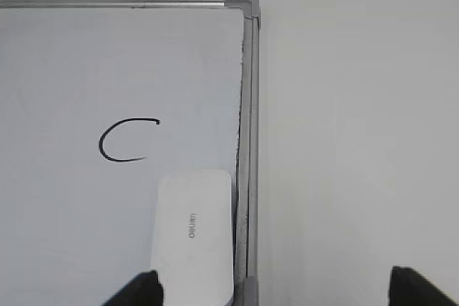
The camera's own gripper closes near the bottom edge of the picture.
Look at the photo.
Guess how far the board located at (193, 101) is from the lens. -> 480 millimeters
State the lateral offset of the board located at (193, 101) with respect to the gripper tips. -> left: 78 millimeters
